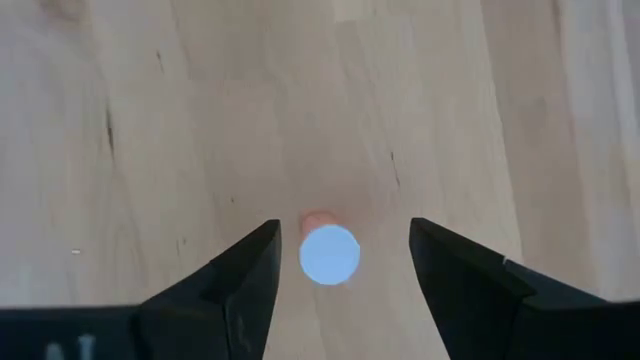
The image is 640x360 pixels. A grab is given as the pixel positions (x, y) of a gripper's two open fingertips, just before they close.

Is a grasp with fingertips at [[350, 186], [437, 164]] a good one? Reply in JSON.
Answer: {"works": false, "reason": "misses"}

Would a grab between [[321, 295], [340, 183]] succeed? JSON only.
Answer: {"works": true}

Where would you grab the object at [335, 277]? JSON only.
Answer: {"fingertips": [[280, 252], [367, 226]]}

